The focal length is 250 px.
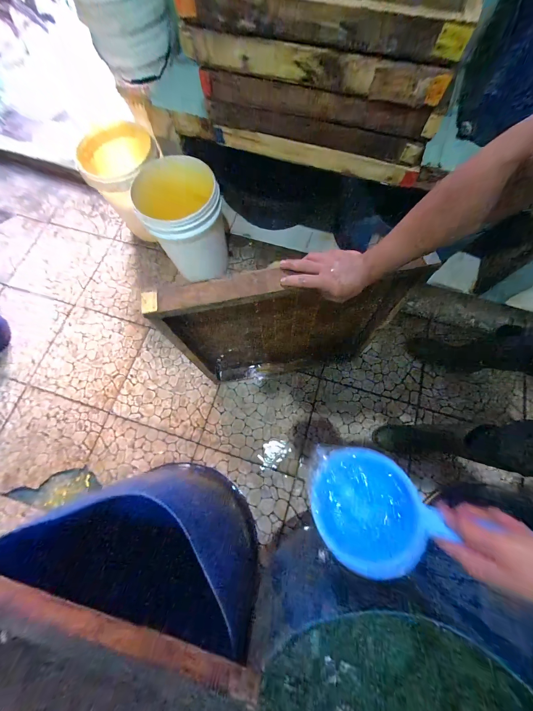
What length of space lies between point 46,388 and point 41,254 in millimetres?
729

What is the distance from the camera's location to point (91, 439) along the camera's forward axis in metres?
0.969

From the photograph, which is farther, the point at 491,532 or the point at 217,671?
the point at 217,671

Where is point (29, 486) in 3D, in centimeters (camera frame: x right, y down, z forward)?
(-91.6, 50.6, 94.7)

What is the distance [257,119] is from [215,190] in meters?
0.213

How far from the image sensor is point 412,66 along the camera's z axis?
49.1 cm

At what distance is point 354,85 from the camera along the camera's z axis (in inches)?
20.93

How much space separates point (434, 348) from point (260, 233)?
3.099 feet

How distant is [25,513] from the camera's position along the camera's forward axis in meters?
0.913

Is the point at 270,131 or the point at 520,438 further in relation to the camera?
the point at 520,438

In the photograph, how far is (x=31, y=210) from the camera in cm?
132.8

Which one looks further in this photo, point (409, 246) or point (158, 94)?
point (158, 94)

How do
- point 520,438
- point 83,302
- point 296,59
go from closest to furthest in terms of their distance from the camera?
point 296,59 < point 520,438 < point 83,302

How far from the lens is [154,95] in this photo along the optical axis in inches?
40.34

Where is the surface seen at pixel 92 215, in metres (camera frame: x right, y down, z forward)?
(-0.963, -0.772, 1.355)

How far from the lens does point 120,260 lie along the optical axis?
119.2cm

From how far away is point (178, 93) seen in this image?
1.010m

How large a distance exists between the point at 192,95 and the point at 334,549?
152.9 centimetres

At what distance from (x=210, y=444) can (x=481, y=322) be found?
1.202 metres

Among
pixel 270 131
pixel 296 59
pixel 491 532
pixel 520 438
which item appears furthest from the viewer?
pixel 520 438

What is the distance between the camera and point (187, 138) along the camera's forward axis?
0.908 m

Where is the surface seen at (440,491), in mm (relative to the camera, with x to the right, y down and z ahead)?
(606, 471, 852)

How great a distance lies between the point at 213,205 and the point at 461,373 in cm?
112.4
